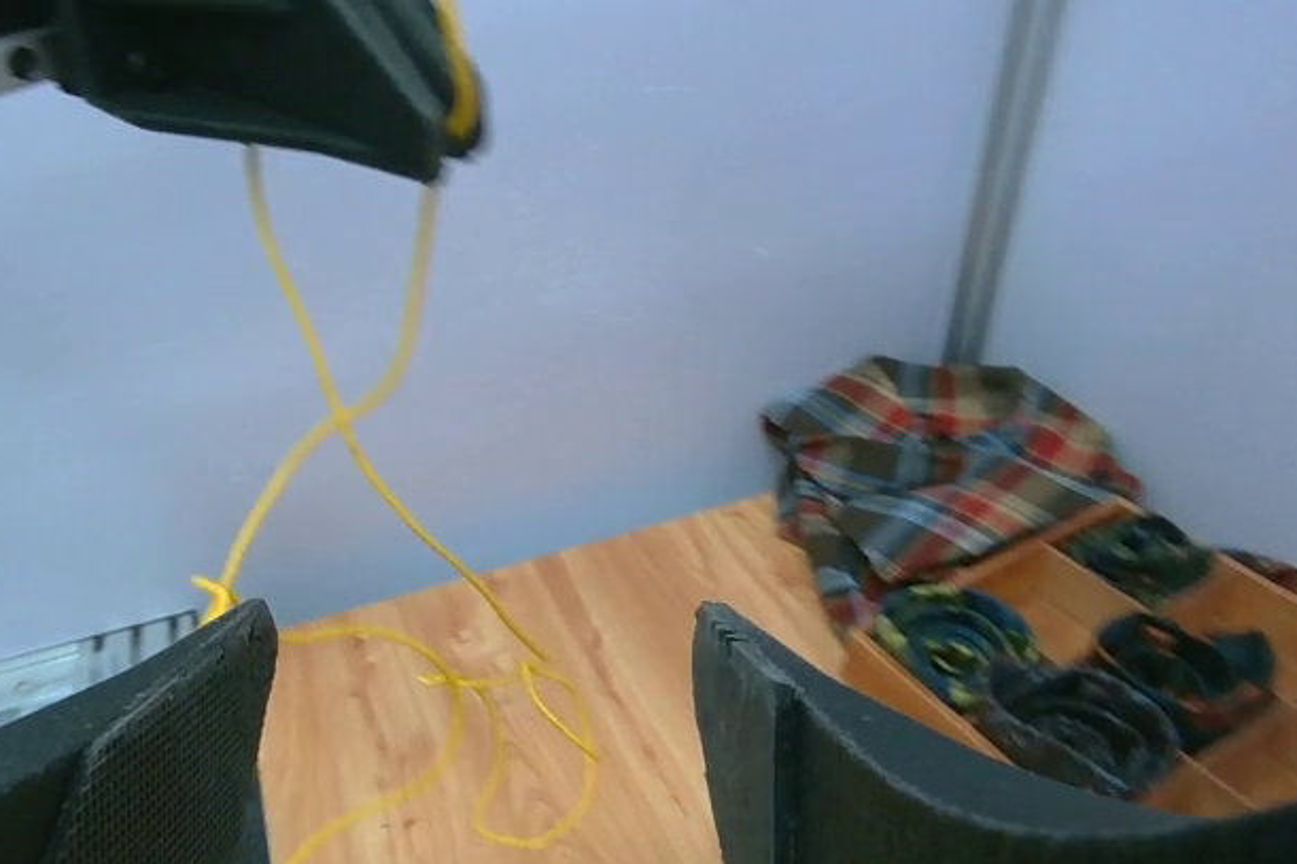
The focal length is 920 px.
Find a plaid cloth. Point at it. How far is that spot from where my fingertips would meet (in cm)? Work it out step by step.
Where the fingertips would meet: at (485, 625), depth ≈ 14.9 cm
Plaid cloth: at (945, 457), depth ≈ 73.4 cm
Forward = object depth - fingertip depth = 73.4 - 14.9 = 58.5 cm
Right of the fingertips ≈ 34.8 cm
Down from the fingertips ≈ -5.7 cm
Total distance = √(forward² + right² + down²) = √(58.5² + 34.8² + (-5.7)²) = 68.3 cm
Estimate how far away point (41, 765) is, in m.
0.08
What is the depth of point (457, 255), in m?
0.66
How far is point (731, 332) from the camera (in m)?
0.78
